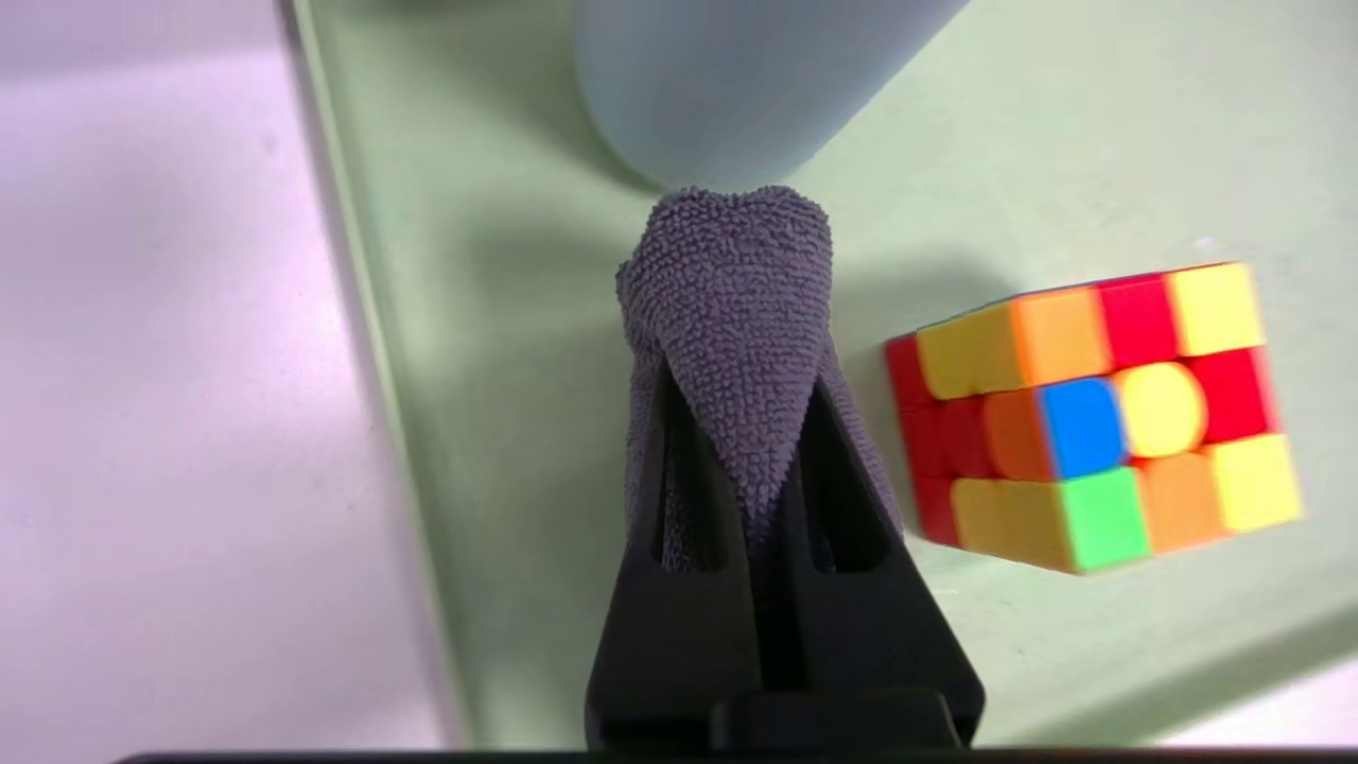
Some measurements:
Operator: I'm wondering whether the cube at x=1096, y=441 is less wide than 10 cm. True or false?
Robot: true
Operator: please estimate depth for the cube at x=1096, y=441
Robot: 13.3 cm
